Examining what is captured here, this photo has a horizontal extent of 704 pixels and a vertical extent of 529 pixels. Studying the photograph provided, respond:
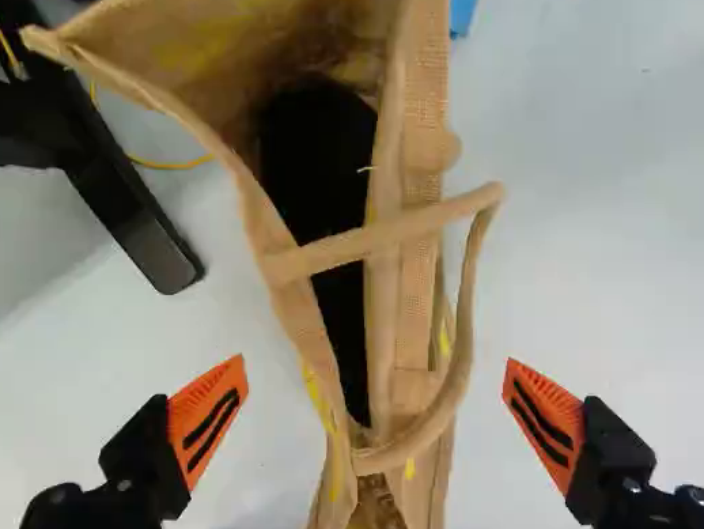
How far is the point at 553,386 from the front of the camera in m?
0.135

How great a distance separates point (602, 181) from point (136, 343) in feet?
2.449

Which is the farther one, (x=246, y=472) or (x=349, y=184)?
(x=246, y=472)

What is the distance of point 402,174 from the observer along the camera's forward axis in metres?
0.185

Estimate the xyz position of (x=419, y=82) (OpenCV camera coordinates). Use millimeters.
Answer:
(35, -93, 173)

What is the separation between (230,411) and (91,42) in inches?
7.16

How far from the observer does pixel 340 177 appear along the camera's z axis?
449mm

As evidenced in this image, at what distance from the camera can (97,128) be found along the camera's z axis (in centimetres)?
45.2

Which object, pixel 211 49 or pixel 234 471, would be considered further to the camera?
pixel 234 471

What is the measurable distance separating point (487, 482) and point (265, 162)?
24.39 inches

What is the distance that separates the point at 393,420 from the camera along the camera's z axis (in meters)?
0.204

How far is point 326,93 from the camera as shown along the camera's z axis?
434mm

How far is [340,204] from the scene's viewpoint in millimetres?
453

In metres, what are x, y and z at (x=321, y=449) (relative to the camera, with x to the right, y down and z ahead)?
(-0.052, 0.311, 0.523)

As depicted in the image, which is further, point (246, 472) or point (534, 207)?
point (246, 472)

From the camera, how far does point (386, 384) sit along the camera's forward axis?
0.203 m

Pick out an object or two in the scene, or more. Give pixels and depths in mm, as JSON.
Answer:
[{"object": "black table leg", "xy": [131, 215], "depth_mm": 460}, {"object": "bag", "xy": [417, 284], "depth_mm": 194}]

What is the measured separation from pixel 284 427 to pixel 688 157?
74.2 centimetres
